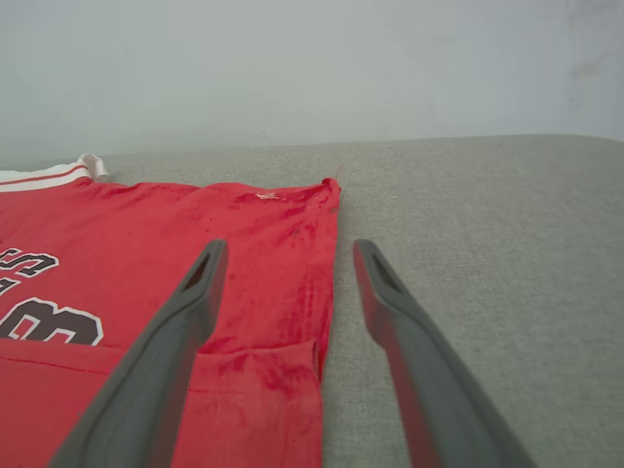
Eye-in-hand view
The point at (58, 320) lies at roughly 19.0 cm from the camera.
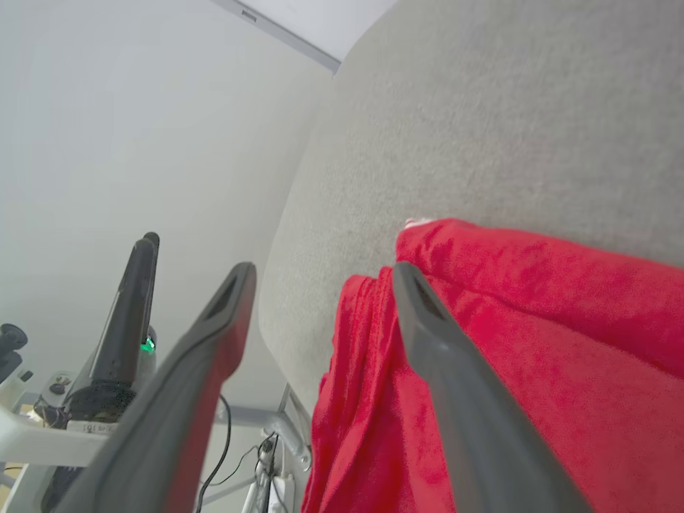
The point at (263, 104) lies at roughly 80.7 cm from the camera.
